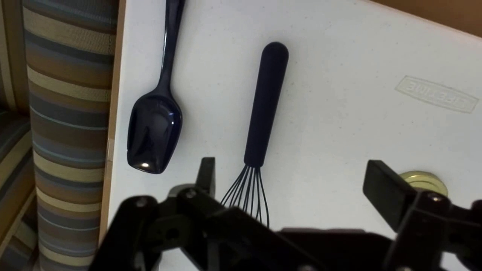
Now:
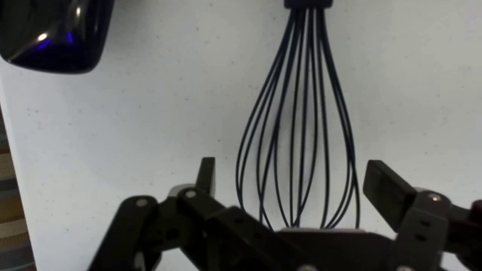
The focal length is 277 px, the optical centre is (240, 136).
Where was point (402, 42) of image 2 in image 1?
[298, 170]
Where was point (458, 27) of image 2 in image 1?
[325, 169]
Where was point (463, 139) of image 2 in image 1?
[331, 217]
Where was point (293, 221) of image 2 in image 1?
hidden
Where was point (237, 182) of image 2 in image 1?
hidden
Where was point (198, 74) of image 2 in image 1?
hidden
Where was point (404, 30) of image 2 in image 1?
[299, 166]
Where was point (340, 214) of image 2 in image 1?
hidden
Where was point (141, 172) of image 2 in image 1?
hidden
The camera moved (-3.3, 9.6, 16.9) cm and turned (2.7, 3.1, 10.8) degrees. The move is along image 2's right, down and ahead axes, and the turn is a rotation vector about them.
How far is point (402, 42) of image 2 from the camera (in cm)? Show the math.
In image 1: (298, 170)
Lens distortion: small
Without the rotation = (298, 170) rotated by (-2.7, -3.1, -10.8) degrees = (289, 173)
Disparity in y = 173 − 42 = 131 px
Pixels from centre = 173 − 136 = 37 px
Depth = (focal length × move down − pixels from centre × move ahead) / disparity = (277 × 9.6 − 37 × 16.9) / 131 = (2659.2 − 625.3) / 131 = 2033.9 / 131 = 15.5 cm
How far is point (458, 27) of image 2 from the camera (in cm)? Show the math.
In image 1: (325, 169)
Lens distortion: small
Without the rotation = (325, 169) rotated by (-2.7, -3.1, -10.8) degrees = (315, 167)
Disparity in x = 315 − 458 = -143 px
Pixels from centre = 315 − 240 = 75 px
Depth = (focal length × move right − pixels from centre × move ahead) / disparity = (277 × (-3.3) − 75 × 16.9) / (-143) = (-914.1 − 1267.5) / (-143) = -2181.6 / (-143) = 15.3 cm
